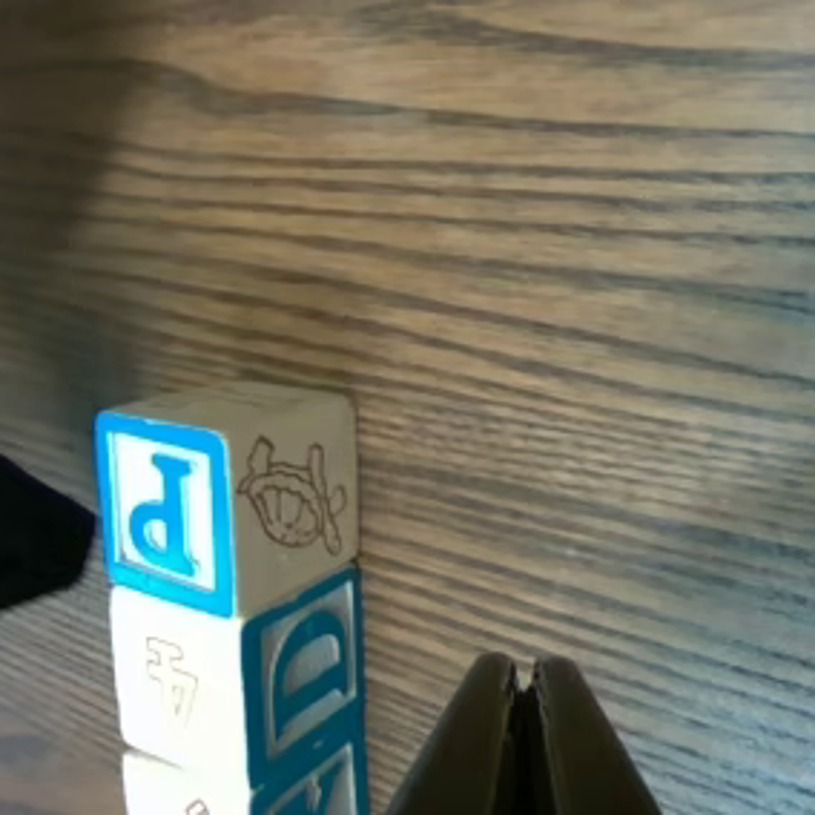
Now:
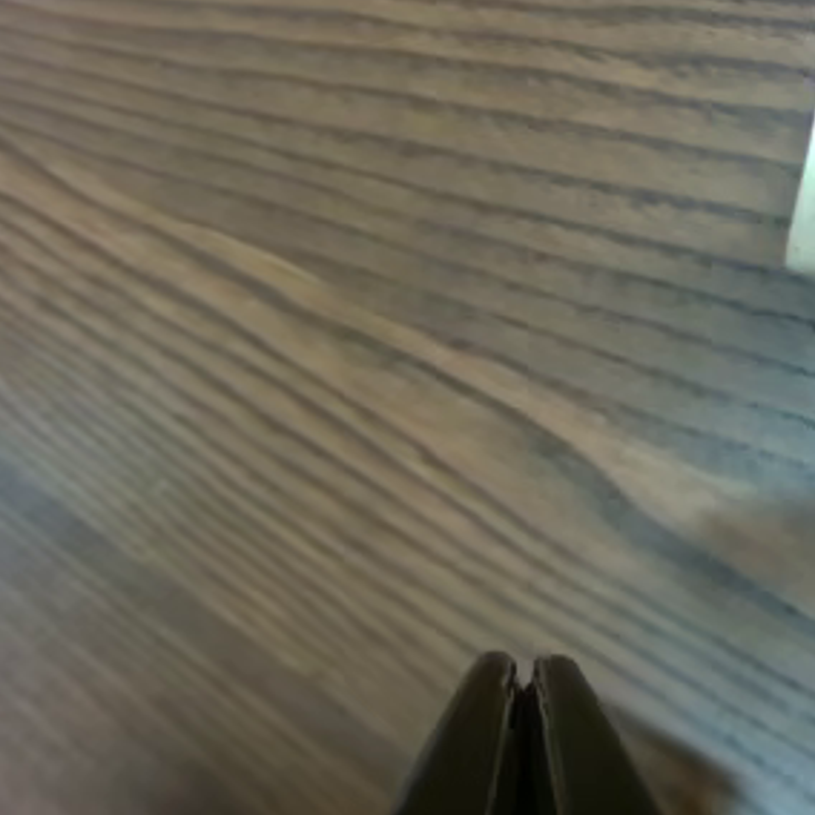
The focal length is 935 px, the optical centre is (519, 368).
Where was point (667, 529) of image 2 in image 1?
[240, 91]
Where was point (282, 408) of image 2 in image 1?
out of view
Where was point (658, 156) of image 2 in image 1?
out of view
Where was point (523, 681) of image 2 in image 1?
on the gripper
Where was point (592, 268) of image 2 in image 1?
out of view
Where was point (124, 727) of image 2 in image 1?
out of view
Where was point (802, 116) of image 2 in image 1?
out of view
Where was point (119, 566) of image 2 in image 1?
out of view
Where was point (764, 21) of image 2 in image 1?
out of view
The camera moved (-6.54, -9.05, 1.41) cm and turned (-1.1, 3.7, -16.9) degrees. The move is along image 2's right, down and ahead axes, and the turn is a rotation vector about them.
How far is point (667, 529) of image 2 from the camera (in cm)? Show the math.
Match in image 1: (240, 91)
Lens distortion: small
Corrected for the turn = (240, 91) rotated by (1.1, -3.7, 16.9) degrees = (270, -14)
Parallax in y = -14 − 529 = -543 px
Pixels from centre = -14 − 368 = -382 px
Depth = (focal length × move down − pixels from centre × move ahead) ÷ parallax = (935 × (-9.05) − (-382) × 1.41) ÷ (-543) = (-8461.75 − (-538.62)) ÷ (-543) = -7923.13 ÷ (-543) = 14.6 cm
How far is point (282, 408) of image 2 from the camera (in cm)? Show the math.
Match in image 1: out of view, so can't triangulate
Depth by eye ≈ 18.0 cm
